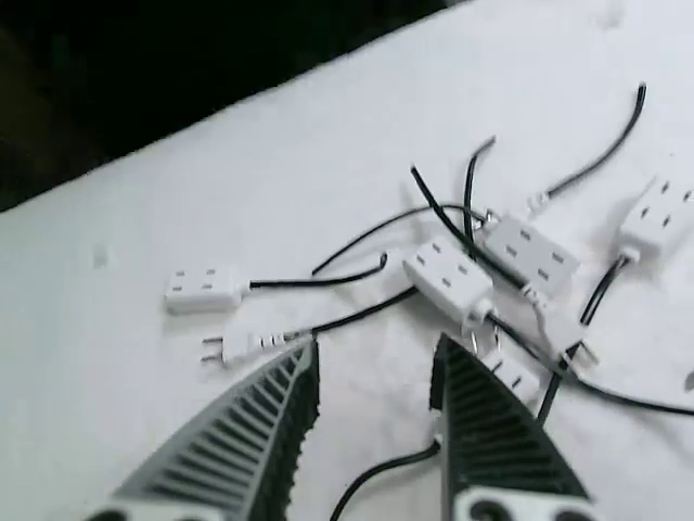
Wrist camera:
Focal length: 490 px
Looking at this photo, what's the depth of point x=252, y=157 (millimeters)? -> 423
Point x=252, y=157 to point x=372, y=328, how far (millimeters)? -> 204
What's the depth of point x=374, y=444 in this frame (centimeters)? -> 26.0
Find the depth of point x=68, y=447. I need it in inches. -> 12.1
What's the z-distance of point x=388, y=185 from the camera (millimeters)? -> 365
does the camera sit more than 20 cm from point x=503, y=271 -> yes
